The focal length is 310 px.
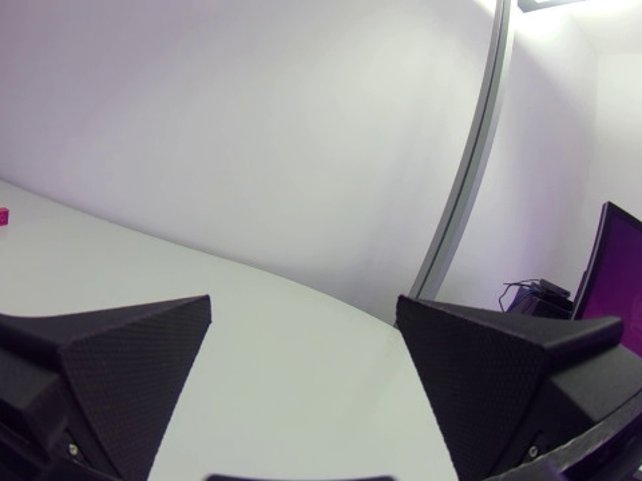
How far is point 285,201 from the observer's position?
0.794 metres

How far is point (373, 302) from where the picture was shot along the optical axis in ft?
3.197

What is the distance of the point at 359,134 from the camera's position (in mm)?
804

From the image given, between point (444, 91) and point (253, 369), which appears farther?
point (444, 91)

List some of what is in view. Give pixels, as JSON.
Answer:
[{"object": "bricks", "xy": [2, 217]}]

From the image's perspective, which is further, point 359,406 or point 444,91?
point 444,91

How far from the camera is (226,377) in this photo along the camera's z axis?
33.9 cm

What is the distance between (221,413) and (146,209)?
0.594 m

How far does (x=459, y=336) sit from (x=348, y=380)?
0.407 metres

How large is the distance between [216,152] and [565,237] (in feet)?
5.541

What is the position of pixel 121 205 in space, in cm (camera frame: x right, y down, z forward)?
(-51.3, -8.6, 66.0)

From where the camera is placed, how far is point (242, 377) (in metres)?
0.351

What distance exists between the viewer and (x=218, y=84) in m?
0.656

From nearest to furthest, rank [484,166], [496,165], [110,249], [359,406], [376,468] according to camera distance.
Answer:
[376,468], [359,406], [110,249], [484,166], [496,165]

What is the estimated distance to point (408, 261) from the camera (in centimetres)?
97.1

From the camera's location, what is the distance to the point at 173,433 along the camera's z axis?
22.0cm

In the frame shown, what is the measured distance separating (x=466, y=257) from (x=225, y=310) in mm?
876

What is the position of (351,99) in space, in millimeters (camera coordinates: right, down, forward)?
(85, -384, 769)
